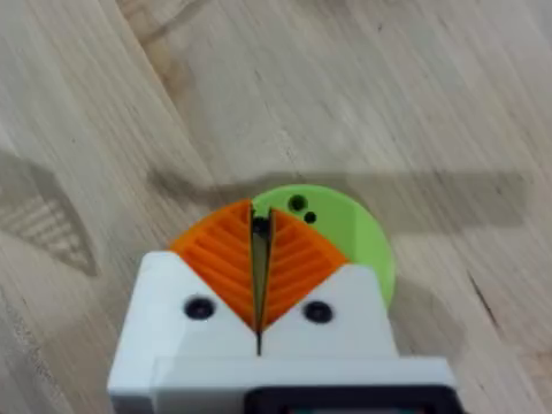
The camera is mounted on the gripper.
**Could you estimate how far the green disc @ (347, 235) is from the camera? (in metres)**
Roughly 0.207 m from the viewpoint.

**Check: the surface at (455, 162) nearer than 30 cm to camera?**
yep

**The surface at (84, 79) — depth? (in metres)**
I'd estimate 0.231 m.

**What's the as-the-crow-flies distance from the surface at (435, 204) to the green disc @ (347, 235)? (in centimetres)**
They're about 5.6 cm apart.

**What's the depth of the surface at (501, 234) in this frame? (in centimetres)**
It's about 22.9 cm away.

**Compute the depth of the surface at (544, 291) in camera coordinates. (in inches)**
The surface at (544, 291) sits about 9.0 in away.

